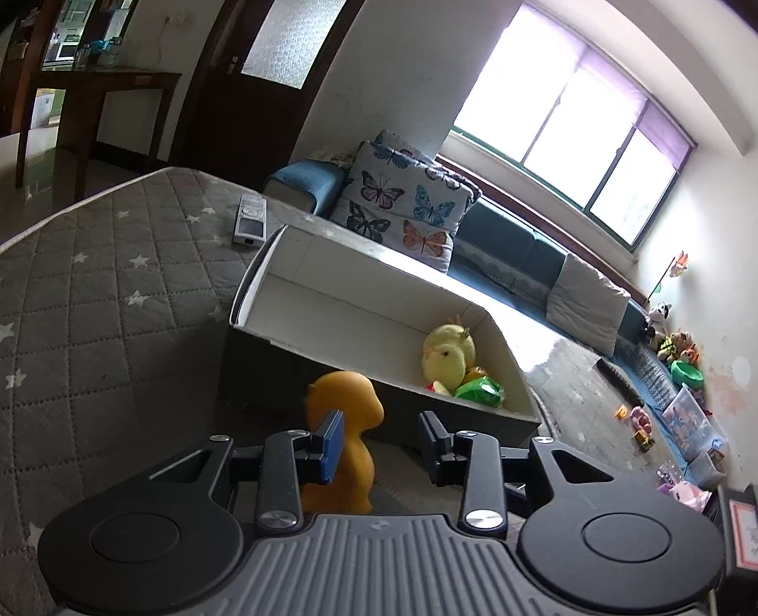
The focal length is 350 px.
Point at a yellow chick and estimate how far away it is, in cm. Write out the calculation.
Pixel: (443, 362)
Endpoints: (422, 367), (465, 367)
Apparent size = 465 - 422 = 43 px
Real size ≈ 4.6 cm
Distance from the camera = focal length · real size / apparent size = 350 · 4.6 / 43 = 37.4 cm
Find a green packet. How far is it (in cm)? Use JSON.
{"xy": [482, 390], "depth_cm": 28.9}
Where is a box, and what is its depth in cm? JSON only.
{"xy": [320, 304], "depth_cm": 39.3}
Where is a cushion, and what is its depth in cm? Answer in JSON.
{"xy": [585, 304], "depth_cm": 190.0}
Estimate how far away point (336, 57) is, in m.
1.52
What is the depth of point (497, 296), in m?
1.78
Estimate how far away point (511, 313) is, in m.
0.69
